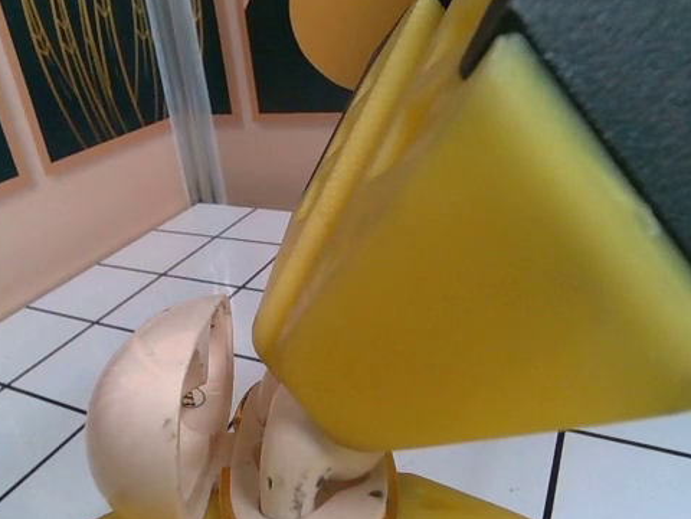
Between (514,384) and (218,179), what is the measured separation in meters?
0.816

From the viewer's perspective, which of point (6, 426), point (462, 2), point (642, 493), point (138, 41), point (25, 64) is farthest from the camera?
point (138, 41)

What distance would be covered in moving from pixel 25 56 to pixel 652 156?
2.190 ft

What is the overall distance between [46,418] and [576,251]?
43.6cm

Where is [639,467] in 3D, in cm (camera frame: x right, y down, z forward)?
(16.6, 11.8, 32.6)

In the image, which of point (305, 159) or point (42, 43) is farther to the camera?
point (305, 159)

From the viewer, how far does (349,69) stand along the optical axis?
2.293 feet

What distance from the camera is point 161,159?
777mm

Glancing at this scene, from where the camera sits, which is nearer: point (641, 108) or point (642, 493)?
point (641, 108)

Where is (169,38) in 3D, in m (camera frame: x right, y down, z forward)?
(-0.231, -0.289, 0.745)

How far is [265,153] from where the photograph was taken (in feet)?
2.599

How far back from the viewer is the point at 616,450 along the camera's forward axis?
338 mm

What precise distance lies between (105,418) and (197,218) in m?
0.703

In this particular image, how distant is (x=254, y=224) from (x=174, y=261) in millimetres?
120

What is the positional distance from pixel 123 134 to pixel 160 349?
2.326ft

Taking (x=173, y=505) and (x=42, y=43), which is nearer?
(x=173, y=505)

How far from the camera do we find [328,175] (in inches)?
3.48

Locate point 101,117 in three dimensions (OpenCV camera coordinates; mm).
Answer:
(-293, -170, 671)

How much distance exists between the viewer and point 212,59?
2.510 feet

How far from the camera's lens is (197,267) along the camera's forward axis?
602 millimetres

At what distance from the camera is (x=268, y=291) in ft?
0.276

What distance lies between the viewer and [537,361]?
0.049 meters

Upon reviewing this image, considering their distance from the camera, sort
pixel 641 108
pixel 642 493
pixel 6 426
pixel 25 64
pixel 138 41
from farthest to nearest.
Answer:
pixel 138 41
pixel 25 64
pixel 6 426
pixel 642 493
pixel 641 108
